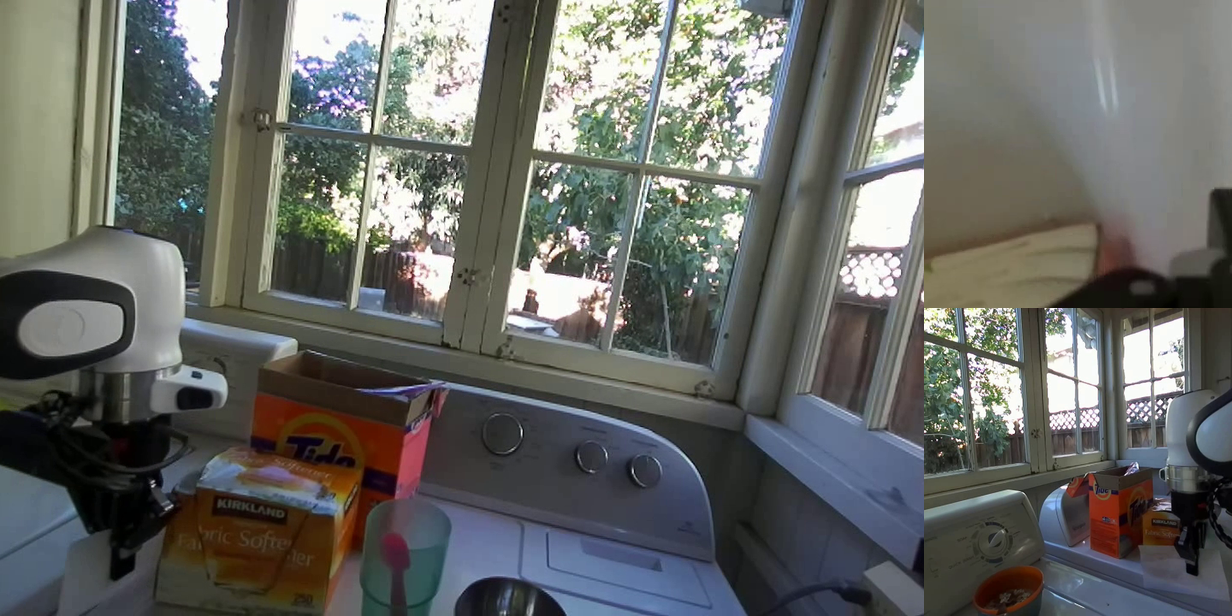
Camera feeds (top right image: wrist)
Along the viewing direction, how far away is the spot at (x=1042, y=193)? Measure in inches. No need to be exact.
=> The spot at (x=1042, y=193) sits about 8 inches away.
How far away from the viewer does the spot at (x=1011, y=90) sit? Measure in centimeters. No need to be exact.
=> 19 centimeters from the camera.
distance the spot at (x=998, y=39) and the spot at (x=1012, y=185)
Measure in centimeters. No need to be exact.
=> Approximately 4 centimeters.
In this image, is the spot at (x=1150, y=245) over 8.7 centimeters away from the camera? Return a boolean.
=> true
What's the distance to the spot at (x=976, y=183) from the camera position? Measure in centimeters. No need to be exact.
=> The depth is 20 centimeters.
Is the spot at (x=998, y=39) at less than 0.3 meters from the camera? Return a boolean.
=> true
